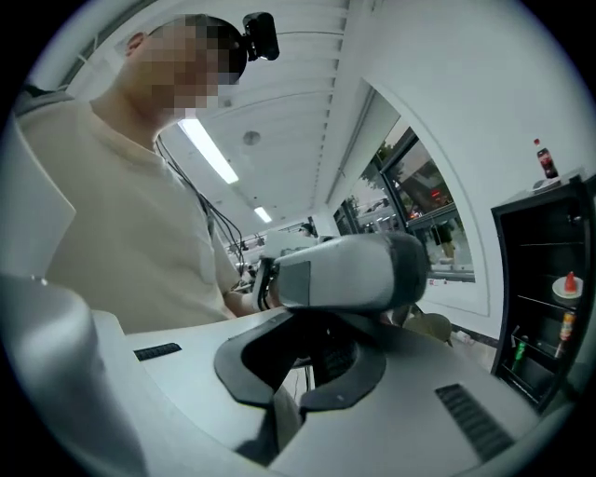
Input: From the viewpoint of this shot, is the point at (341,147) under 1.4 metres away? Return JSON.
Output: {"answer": false}
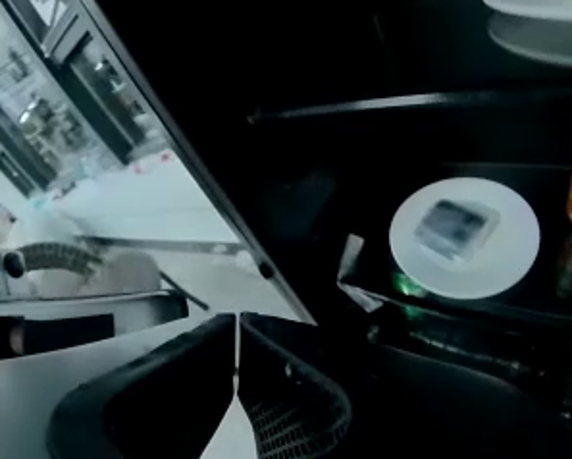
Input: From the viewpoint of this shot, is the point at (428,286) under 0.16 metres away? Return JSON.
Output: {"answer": false}
